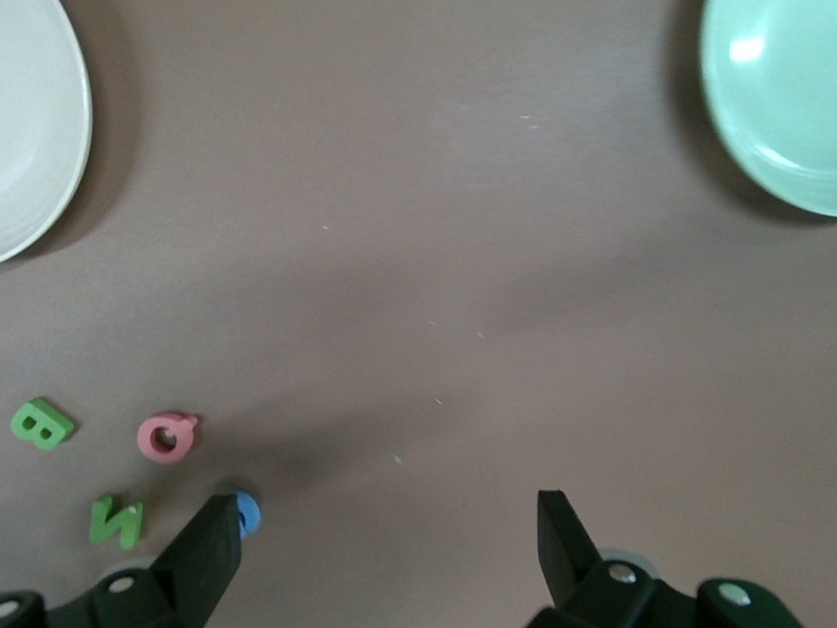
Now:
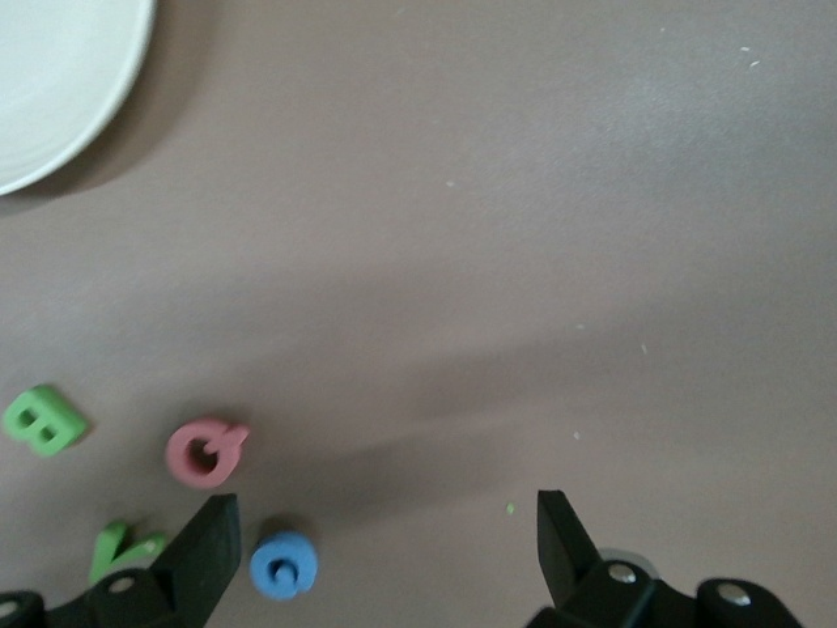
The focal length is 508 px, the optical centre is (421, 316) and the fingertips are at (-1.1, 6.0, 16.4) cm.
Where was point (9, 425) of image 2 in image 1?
[16, 429]
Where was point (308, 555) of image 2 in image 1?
[252, 506]
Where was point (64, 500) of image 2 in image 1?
[63, 482]
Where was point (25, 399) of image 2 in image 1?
[26, 409]
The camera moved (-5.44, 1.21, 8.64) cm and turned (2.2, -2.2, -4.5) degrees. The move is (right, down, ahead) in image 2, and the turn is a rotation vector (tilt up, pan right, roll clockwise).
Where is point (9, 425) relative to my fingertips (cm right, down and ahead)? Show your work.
Match in image 1: (16, 429)
Lens distortion: small, but the parallax is too slight for a reliable depth
Depth ≈ 23.7 cm
Right of the camera ≈ -19.5 cm
Down from the camera ≈ 5.2 cm
Offset = (right, down, depth) - fingertips = (-19.5, 5.2, 23.7) - (-1.1, 6.0, 16.4) = (-18.4, -0.8, 7.3) cm
Between the fingers? no
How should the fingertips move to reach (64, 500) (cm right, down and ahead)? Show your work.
Match in image 1: (63, 482)
Lens distortion: small
Corrected for the turn = (63, 482) rotated by (-2.2, 2.2, 4.5) degrees = (75, 472)
Parallax in y = 472 - 500 = -28 px
Pixels from centre = 472 - 316 = 156 px
Depth = (focal length * move down - pixels from centre * move ahead) / parallax = (508 * 1.21 - 156 * 8.64) / (-28) = (614.68 - 1347.84) / (-28) = -733.16 / (-28) = 26.2 cm
Right of the camera ≈ -18.7 cm
Down from the camera ≈ 9.6 cm
Offset = (right, down, depth) - fingertips = (-18.7, 9.6, 26.2) - (-1.1, 6.0, 16.4) = (-17.6, 3.6, 9.8) cm
Between the fingers? no
